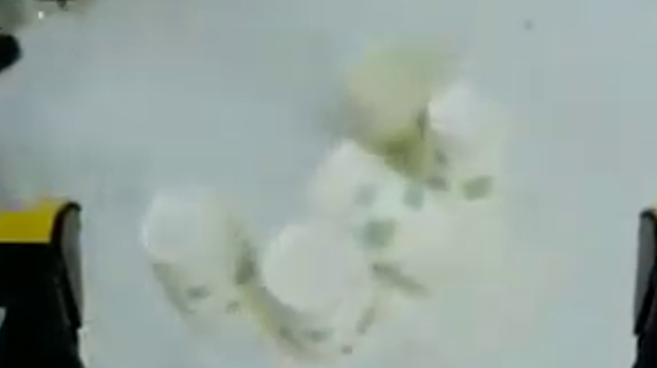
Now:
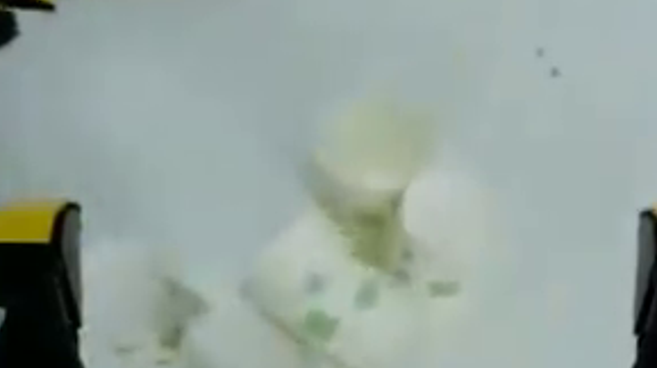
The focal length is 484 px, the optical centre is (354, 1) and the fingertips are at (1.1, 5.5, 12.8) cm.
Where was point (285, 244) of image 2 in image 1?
[328, 169]
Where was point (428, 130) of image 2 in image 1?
[437, 60]
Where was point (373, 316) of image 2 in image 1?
[421, 219]
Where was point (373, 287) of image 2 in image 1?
[417, 190]
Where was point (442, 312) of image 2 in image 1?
[479, 215]
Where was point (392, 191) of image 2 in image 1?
[417, 110]
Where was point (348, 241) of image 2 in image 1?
[383, 159]
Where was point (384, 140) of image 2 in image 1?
[402, 75]
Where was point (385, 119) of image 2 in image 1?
[398, 56]
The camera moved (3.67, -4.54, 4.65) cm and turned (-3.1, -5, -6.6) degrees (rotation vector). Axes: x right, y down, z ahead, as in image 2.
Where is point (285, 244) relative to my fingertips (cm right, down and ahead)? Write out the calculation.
Match in image 1: (328, 169)
Lens distortion: too large to triangulate
Estimated depth ~ 22.4 cm
Right of the camera ~ -3.5 cm
Down from the camera ~ 12.5 cm
Offset = (right, down, depth) - fingertips = (-3.5, 12.5, 22.4) - (1.1, 5.5, 12.8) = (-4.6, 7.0, 9.6) cm
Between the fingers? no
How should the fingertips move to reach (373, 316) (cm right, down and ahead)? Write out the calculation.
Match in image 1: (421, 219)
Lens distortion: too large to triangulate
Estimated depth ~ 20.4 cm
Right of the camera ~ 1.0 cm
Down from the camera ~ 15.8 cm
Offset = (right, down, depth) - fingertips = (1.0, 15.8, 20.4) - (1.1, 5.5, 12.8) = (-0.1, 10.3, 7.6) cm
Between the fingers? no
